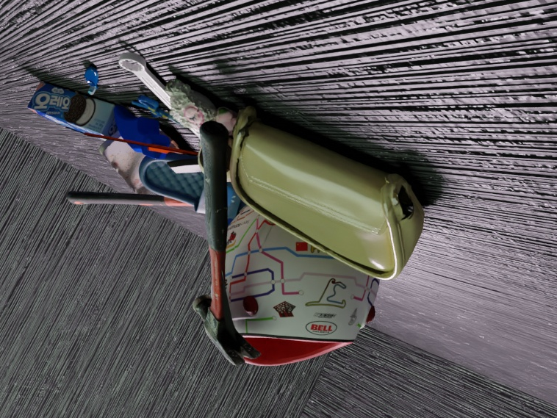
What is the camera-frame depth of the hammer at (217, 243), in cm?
80.1
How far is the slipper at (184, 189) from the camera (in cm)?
105.0
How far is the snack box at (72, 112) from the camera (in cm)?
116.9
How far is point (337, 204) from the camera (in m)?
0.718
